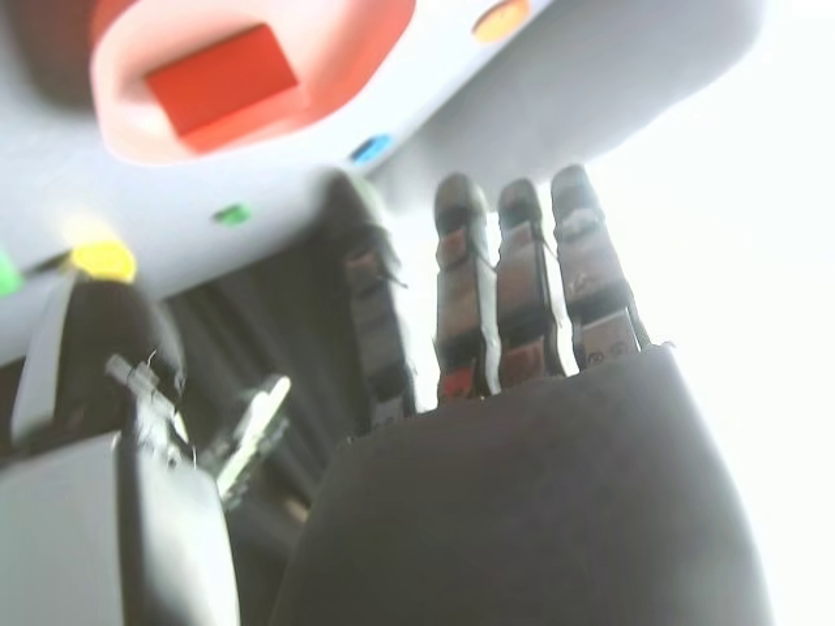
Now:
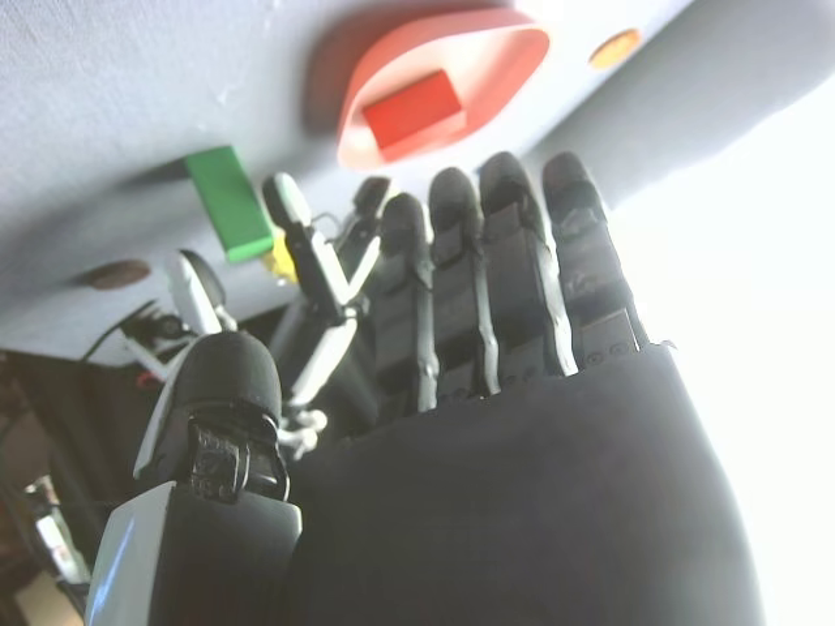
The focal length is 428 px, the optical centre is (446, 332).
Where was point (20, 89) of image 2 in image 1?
out of view
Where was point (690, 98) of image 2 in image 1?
[584, 85]
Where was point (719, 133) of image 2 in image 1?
[614, 127]
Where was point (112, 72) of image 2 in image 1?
out of view
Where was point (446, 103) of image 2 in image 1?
[276, 73]
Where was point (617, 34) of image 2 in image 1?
[503, 2]
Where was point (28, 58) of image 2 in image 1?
out of view
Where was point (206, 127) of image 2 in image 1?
out of view
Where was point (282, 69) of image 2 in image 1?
out of view
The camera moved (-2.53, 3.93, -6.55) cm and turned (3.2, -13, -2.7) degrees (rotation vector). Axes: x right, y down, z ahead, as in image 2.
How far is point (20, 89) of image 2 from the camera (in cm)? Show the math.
In image 1: out of view, so can't triangulate
Depth by eye ~ 15.1 cm
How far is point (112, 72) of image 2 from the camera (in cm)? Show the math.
In image 1: out of view, so can't triangulate
Depth by eye ~ 16.3 cm
